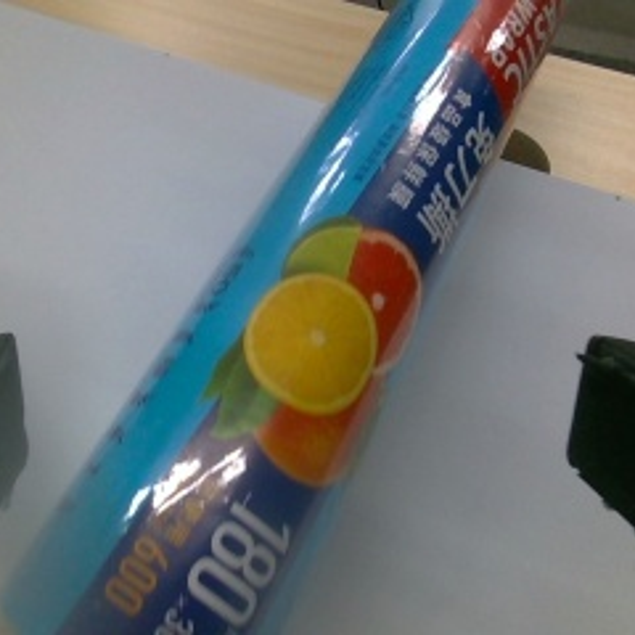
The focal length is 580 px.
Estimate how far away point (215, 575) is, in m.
0.11
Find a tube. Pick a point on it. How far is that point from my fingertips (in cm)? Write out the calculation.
Where the fingertips would meet: pixel (287, 361), depth ~ 11.2 cm
Tube: pixel (170, 549), depth ~ 10.7 cm
Forward = object depth - fingertip depth = 10.7 - 11.2 = -0.5 cm
Right of the fingertips ~ -2.2 cm
Down from the fingertips ~ 3.5 cm
Straight-line distance = sqrt(forward**2 + right**2 + down**2) = sqrt((-0.5)**2 + (-2.2)**2 + 3.5**2) = 4.2 cm
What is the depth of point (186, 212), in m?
0.22
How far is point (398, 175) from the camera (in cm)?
14.6
